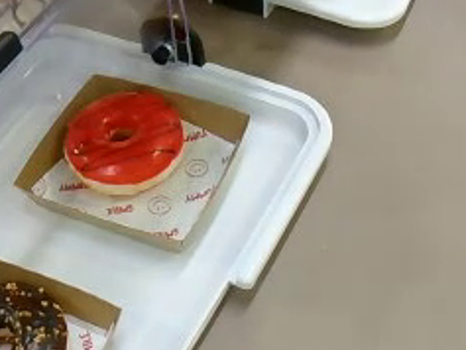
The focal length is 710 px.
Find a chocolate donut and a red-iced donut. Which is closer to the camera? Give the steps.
Chocolate donut: pixel (2, 341), depth: about 46.1 cm
Red-iced donut: pixel (124, 142), depth: about 53.1 cm
Comparison: 46.1 < 53.1
Closer: chocolate donut
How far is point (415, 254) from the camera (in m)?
0.492
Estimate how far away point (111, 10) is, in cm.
67.7
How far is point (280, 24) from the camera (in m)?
0.636
